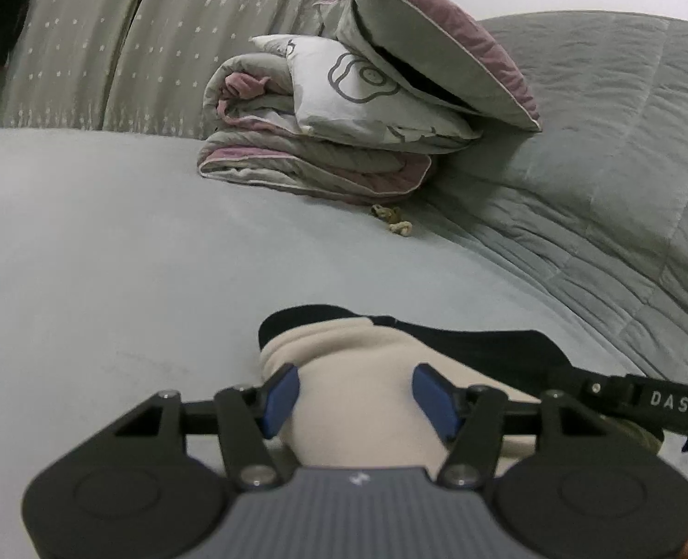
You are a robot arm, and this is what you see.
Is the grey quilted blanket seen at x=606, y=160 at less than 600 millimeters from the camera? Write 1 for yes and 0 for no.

1

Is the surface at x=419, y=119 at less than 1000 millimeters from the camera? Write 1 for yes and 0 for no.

1

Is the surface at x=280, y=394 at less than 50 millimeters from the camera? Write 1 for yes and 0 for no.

0

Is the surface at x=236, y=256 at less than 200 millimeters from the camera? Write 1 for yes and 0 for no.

0

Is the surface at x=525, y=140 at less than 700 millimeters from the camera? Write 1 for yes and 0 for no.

1

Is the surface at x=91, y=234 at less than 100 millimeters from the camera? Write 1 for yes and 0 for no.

0

